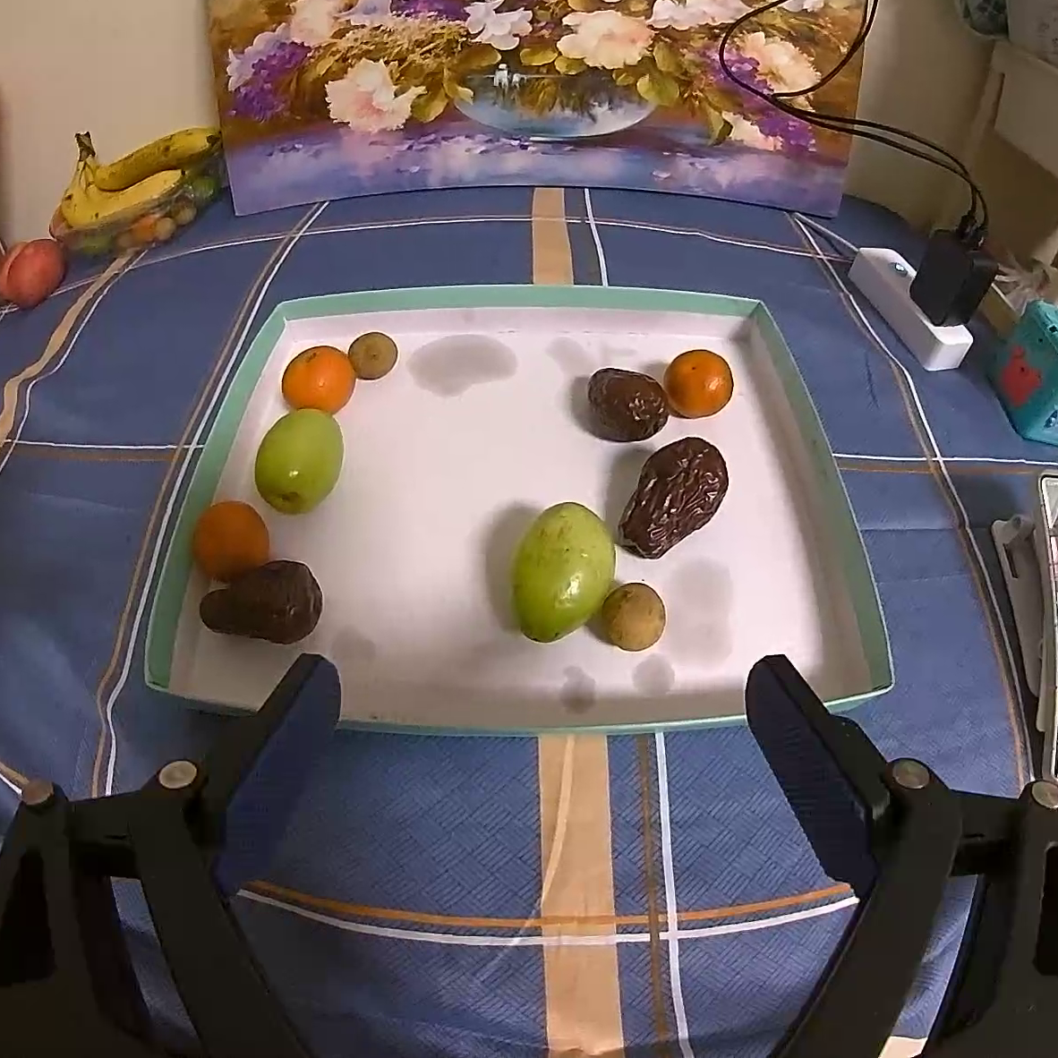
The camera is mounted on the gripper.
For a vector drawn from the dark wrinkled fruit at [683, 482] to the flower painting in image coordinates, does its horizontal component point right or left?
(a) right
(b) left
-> (b) left
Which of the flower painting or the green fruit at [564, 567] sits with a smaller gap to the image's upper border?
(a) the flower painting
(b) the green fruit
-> (a) the flower painting
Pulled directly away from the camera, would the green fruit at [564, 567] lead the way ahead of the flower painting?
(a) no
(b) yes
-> (a) no
